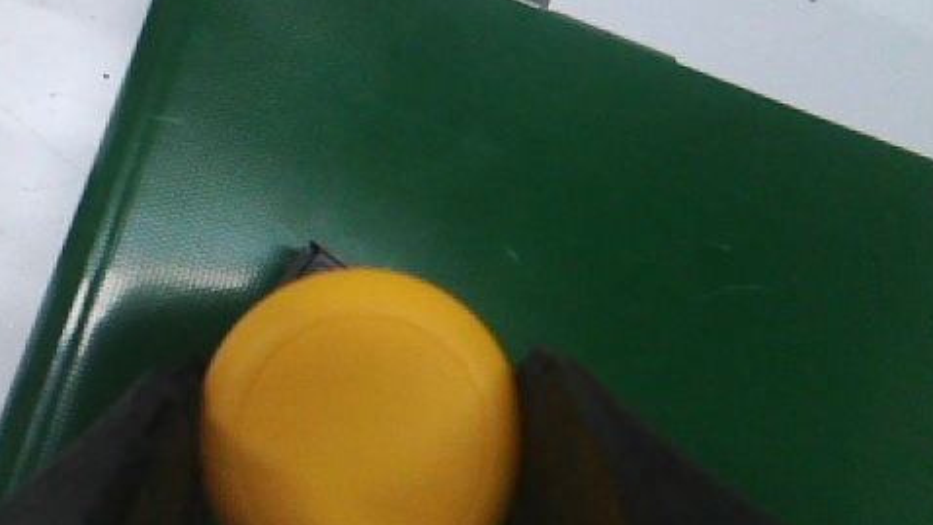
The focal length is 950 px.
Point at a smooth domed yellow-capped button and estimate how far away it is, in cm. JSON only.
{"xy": [362, 416], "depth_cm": 11.8}
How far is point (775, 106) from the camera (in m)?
0.216
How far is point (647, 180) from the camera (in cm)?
20.8
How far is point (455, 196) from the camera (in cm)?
19.8
